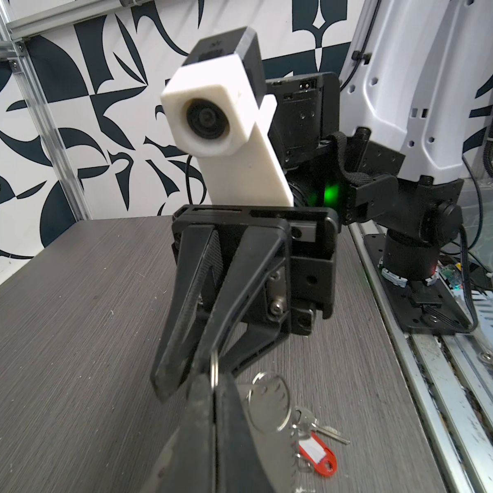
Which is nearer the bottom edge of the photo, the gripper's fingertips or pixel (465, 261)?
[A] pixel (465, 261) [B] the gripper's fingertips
[B]
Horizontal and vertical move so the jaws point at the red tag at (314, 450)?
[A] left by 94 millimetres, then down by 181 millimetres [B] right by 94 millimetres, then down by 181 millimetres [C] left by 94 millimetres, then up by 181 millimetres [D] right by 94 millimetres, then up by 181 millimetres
[B]
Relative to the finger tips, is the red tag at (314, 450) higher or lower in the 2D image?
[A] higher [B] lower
[B]
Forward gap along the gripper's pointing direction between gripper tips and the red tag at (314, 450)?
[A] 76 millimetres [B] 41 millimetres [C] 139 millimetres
[A]
